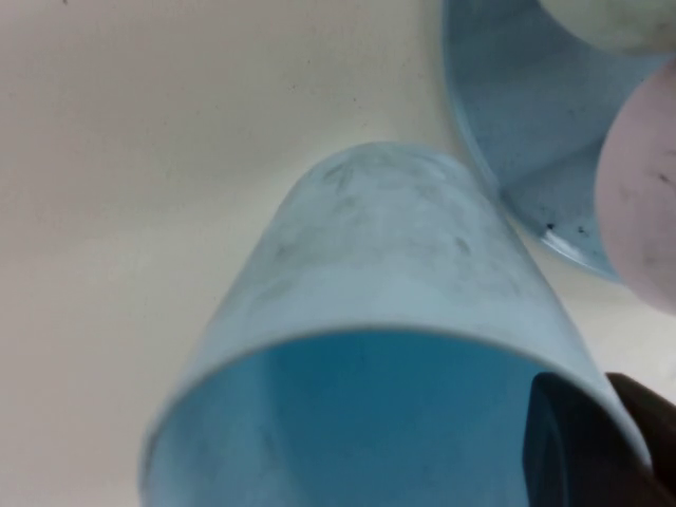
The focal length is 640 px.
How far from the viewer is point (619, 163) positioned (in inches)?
6.53

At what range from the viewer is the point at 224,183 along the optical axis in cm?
22.8

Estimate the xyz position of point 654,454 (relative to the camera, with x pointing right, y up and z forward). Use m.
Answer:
(0.044, -0.027, 0.088)

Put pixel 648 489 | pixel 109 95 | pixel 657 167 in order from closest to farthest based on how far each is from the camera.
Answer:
pixel 648 489
pixel 657 167
pixel 109 95

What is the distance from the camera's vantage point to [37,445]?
0.247m

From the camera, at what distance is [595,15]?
148 mm

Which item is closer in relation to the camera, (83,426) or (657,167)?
(657,167)

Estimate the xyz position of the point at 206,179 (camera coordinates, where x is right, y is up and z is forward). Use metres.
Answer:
(-0.045, 0.030, 0.227)

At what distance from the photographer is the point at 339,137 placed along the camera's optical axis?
0.225m

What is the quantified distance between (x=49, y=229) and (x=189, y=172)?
0.053 meters

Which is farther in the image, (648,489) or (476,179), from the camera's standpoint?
(476,179)

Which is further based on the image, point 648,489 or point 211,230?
point 211,230

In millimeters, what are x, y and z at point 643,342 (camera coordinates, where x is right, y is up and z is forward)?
(122, -32, 254)

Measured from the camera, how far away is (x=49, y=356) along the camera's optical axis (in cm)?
23.9

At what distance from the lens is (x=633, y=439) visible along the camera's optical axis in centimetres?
9.0

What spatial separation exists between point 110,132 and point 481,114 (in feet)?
0.420

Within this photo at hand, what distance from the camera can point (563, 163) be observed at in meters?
0.226

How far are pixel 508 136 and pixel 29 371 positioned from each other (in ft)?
0.638

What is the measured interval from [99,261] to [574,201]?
171 mm

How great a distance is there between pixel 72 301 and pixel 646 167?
192 mm

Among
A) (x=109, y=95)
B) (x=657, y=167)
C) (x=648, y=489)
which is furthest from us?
(x=109, y=95)

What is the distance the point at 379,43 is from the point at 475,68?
3.4 cm

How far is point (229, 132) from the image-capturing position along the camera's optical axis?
0.732ft
